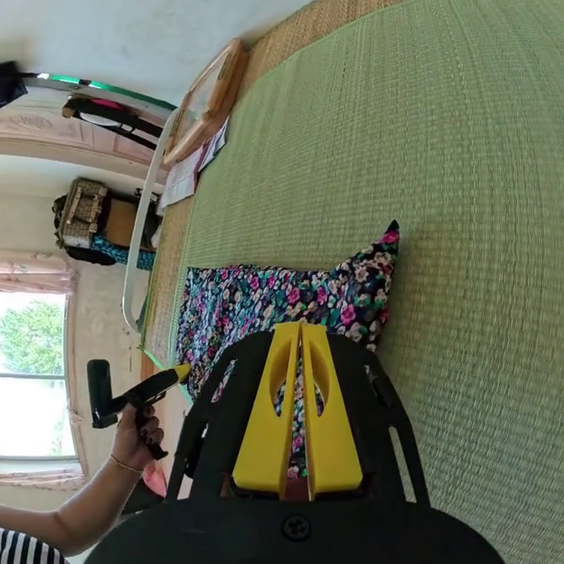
Point (198, 230) sits 45.7 cm from the camera.
The depth of point (145, 390) is 32.1 cm.
As the crow flies, point (92, 348) to point (484, 362) is 244.8 cm.
The camera is separated from point (173, 126) by 67.4 cm.
Measured from the camera, point (361, 141) is 21.0 cm away.
The photo places point (367, 292) at a depth of 16.9 cm.
